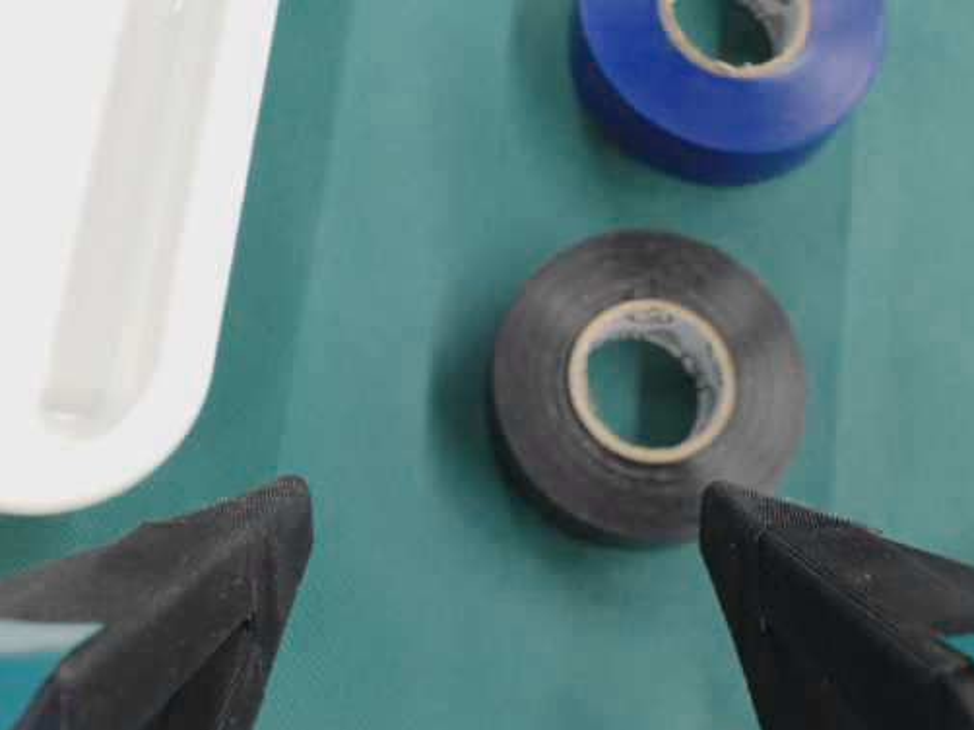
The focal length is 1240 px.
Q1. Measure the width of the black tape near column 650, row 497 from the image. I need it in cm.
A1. The real-world width of the black tape near column 650, row 497 is close to 7.0cm.

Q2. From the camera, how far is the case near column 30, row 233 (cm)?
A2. The z-distance from the camera to the case near column 30, row 233 is 27.6cm.

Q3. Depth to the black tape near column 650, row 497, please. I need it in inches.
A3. The range from the camera to the black tape near column 650, row 497 is 10.4in.

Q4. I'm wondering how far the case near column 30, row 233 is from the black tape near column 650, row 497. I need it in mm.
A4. The Euclidean distance from the black tape near column 650, row 497 to the case near column 30, row 233 measures 150mm.

